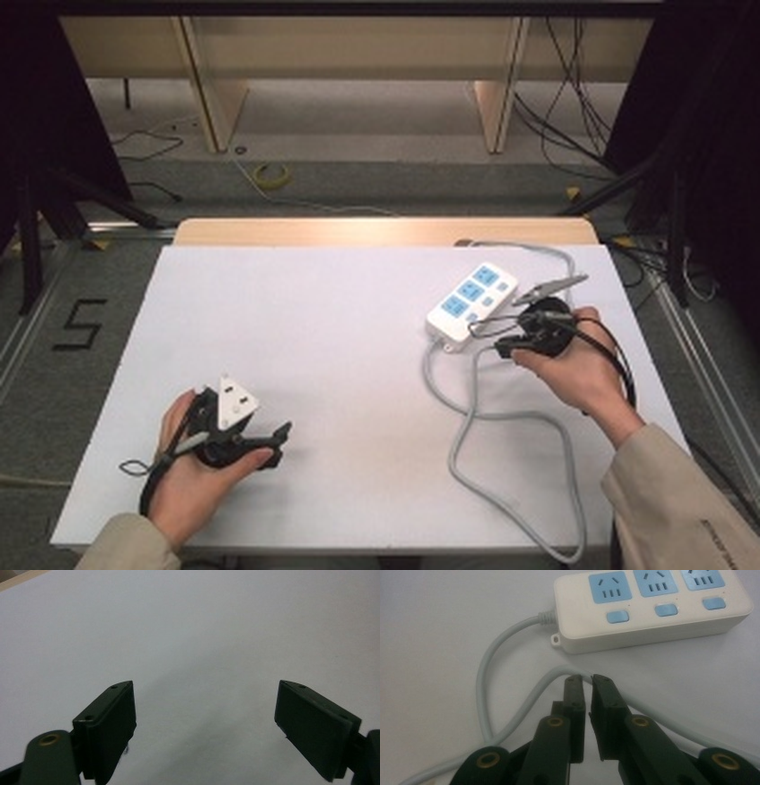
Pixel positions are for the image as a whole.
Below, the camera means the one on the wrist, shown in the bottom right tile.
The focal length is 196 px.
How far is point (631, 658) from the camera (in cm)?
18.2
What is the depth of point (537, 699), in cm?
16.6
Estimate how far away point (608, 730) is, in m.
0.08
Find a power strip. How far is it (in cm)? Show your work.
Location: (653, 610)
Endpoints: (557, 616), (746, 592)
Size in the image = sqrt((746 - 557)^2 + (616 - 592)^2) = 191 px
Real size: about 16.4 cm
Distance = focal length * real size / size in the image = 196 * 16.4 / 191 = 16.8 cm
